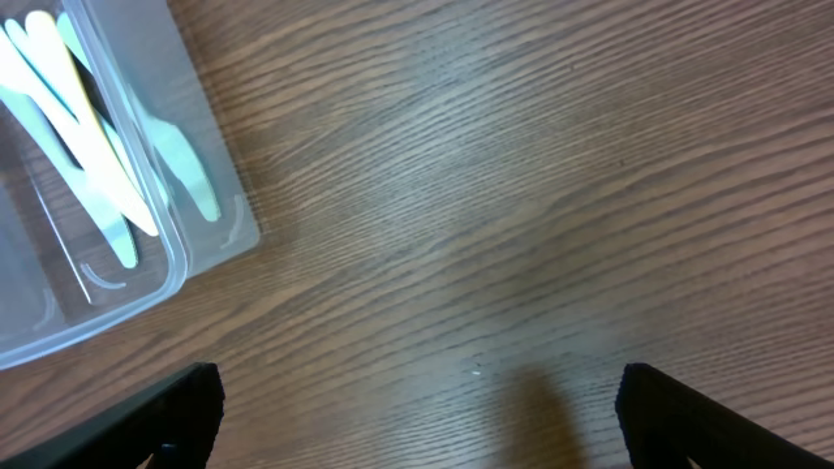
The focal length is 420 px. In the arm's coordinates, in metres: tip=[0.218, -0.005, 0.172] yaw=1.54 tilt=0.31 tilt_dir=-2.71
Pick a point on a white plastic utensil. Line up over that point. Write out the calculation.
White plastic utensil: pixel (82, 134)
Going straight down, the gripper lands at: (455, 244)
Gap right in the image ≈ -0.263 m
Gap up in the image ≈ 0.072 m
Image right, in the arm's axes = (cos(yaw), sin(yaw)) = (cos(1.54), sin(1.54)) = (0.031, 1.000)
Image up, in the arm's axes = (-sin(yaw), cos(yaw)) = (-1.000, 0.031)
Move = gap right * image right + gap up * image up = -0.263 * (0.031, 1.000) + 0.072 * (-1.000, 0.031) = (-0.080, -0.261) m
New position = tip + move = (0.218, -0.005) + (-0.080, -0.261) = (0.138, -0.266) m
Length of the move = sqrt((-0.080)^2 + (-0.261)^2) = 0.273 m
Lined up to begin with (within 0.02 m)? 0.273 >= 0.02, so no
